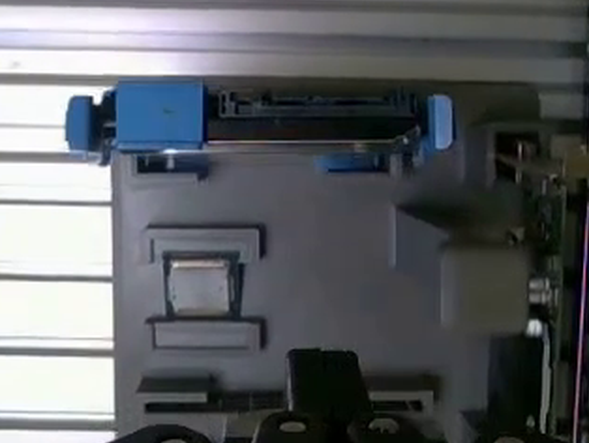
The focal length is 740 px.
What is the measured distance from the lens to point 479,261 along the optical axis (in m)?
0.24

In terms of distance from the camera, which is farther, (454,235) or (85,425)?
(85,425)

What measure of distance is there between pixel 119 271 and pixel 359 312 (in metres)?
0.12

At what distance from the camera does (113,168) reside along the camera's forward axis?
1.201ft

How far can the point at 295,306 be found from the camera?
0.38 metres

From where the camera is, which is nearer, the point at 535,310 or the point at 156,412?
the point at 535,310

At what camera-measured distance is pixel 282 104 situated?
222mm

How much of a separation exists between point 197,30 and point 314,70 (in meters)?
0.06

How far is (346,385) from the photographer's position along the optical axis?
0.493 ft

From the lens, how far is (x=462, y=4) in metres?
0.37

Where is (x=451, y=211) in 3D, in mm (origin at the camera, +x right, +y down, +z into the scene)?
(79, -6, 378)

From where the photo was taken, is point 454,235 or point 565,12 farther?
point 565,12

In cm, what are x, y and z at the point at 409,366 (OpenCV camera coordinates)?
(5.8, 7.3, 38.3)

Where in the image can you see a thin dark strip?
[254,400]

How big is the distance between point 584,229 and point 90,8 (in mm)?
274

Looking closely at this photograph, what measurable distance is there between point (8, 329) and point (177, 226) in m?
0.10

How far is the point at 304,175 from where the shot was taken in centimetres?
37.0

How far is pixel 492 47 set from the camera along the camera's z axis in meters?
0.38
